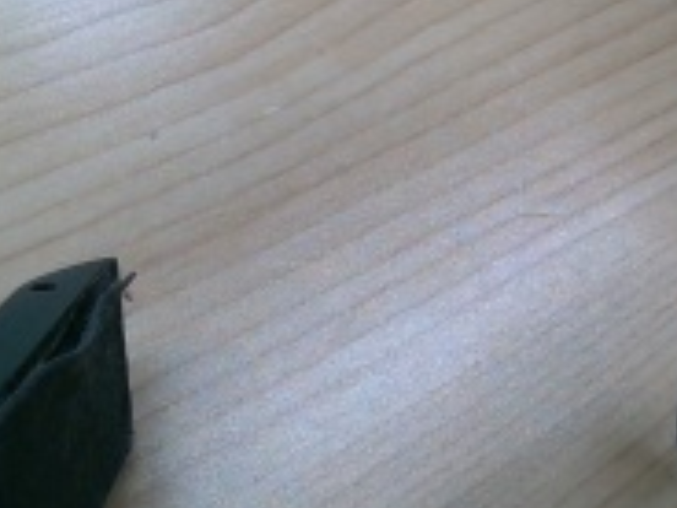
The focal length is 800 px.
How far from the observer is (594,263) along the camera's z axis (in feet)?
0.405

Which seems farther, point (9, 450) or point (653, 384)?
point (653, 384)

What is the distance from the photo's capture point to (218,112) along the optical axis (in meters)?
0.133

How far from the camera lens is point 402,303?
0.117 metres

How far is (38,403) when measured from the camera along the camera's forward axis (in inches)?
2.67

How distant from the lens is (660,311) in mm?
120

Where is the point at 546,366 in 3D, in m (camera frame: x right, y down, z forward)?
(0.030, 0.016, 0.114)

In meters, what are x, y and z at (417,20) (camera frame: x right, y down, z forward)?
(0.014, -0.042, 0.148)

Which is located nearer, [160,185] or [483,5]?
[160,185]

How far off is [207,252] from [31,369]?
52 mm

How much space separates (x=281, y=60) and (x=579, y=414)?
0.077 metres

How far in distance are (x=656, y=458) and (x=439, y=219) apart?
0.153ft

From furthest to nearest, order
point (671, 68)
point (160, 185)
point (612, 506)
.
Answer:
point (671, 68) → point (160, 185) → point (612, 506)

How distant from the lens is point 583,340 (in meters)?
0.116

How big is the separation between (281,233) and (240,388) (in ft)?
0.084

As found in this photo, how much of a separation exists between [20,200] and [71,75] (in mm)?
26

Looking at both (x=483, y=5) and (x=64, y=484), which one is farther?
(x=483, y=5)

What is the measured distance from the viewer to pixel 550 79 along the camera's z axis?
14.3 cm

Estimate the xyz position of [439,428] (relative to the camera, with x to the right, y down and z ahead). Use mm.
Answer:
(14, 24, 108)

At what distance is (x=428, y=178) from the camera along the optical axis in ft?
0.425

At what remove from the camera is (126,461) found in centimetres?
10.2

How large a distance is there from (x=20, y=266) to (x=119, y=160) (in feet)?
0.076

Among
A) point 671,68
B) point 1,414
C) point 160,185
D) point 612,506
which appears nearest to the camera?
point 1,414
